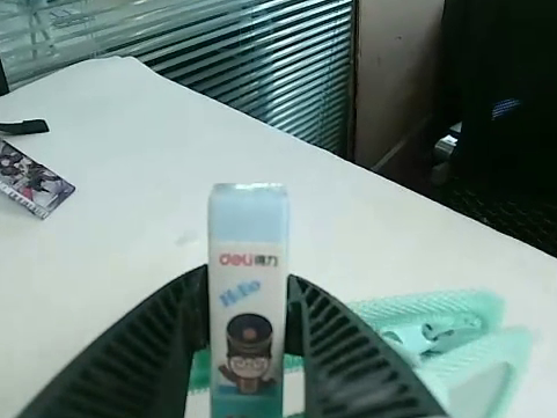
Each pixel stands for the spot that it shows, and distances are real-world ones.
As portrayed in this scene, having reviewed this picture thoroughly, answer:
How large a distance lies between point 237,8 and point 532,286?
755 millimetres

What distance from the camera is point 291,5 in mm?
1101

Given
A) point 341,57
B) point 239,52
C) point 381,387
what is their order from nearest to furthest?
point 381,387 < point 239,52 < point 341,57

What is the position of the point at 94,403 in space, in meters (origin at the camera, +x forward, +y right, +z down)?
(0.084, -0.030, 0.031)

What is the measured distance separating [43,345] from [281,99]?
92.8 centimetres

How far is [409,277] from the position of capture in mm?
442

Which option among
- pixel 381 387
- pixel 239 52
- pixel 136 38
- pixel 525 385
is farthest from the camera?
pixel 239 52

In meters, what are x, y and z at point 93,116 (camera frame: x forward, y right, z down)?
(0.621, -0.222, -0.111)

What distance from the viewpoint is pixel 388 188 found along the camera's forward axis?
53.9 centimetres

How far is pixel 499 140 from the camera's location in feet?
2.352

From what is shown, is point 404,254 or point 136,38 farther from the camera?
point 136,38

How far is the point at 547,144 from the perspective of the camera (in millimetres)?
656

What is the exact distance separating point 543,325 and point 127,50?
2.295 ft

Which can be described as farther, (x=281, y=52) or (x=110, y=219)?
(x=281, y=52)

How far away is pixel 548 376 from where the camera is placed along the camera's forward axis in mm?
375

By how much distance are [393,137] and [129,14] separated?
45.48 inches

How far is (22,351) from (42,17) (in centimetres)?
50.6

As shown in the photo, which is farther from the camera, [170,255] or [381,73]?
[381,73]

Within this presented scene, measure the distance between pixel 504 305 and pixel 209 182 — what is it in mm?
292

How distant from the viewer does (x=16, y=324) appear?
1.255 feet

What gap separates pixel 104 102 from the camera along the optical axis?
2.125 feet

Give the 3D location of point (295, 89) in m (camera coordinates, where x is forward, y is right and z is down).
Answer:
(1.242, 0.041, -0.285)

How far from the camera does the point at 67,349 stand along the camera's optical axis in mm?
369
